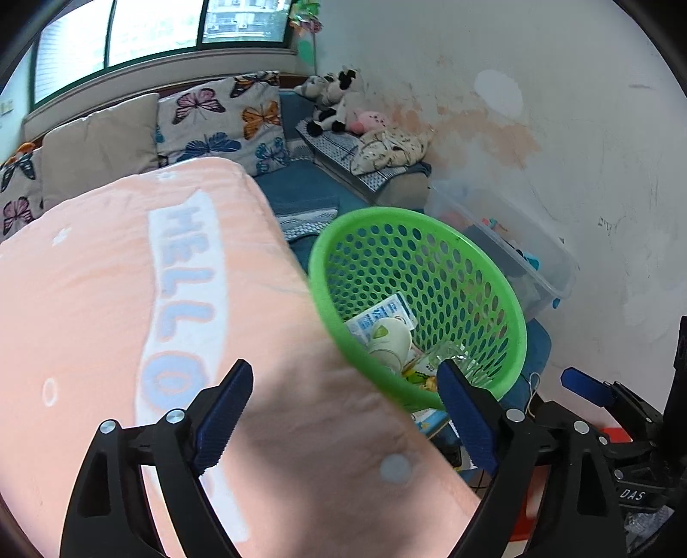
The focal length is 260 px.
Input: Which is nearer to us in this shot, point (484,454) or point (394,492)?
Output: point (484,454)
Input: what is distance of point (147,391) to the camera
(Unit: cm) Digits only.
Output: 14.8
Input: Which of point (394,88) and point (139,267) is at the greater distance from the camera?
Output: point (394,88)
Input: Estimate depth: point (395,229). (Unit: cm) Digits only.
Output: 36.0
